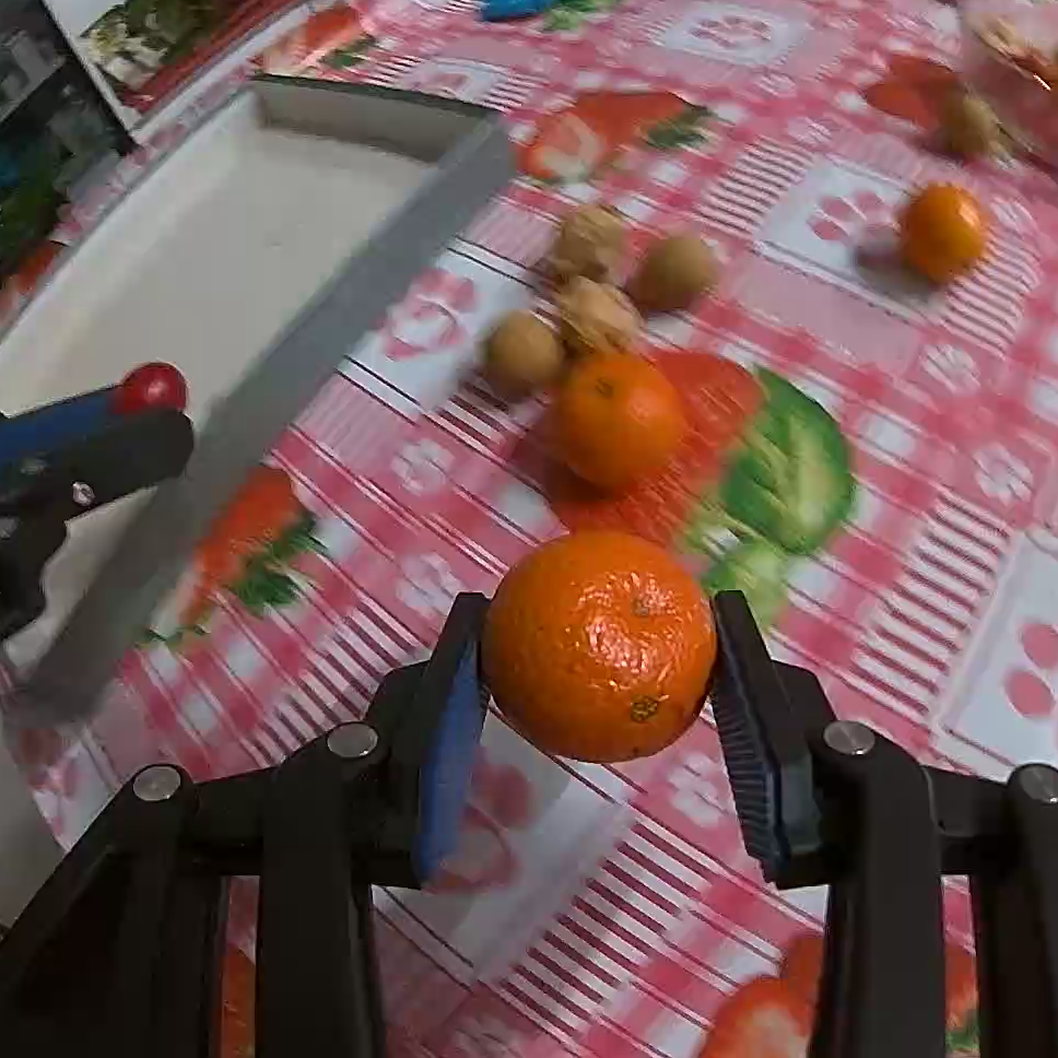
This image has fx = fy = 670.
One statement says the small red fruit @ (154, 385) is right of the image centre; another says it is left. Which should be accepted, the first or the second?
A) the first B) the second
B) the second
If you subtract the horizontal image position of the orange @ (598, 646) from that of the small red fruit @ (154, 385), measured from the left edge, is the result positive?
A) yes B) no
B) no
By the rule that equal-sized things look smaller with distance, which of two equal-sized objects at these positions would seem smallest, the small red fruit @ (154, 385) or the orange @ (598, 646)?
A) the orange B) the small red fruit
B) the small red fruit
